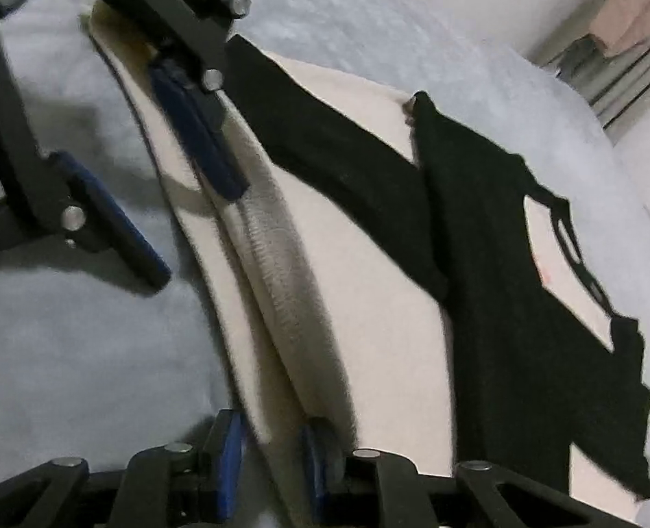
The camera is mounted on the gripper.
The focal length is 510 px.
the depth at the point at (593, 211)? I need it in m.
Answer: 0.678 m
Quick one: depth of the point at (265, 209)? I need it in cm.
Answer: 17.6 cm
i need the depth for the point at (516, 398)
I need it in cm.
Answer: 24.0 cm
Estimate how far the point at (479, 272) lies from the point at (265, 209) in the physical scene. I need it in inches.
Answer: 6.2 in
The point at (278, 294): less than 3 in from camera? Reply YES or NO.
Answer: NO
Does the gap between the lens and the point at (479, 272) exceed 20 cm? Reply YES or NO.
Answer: YES
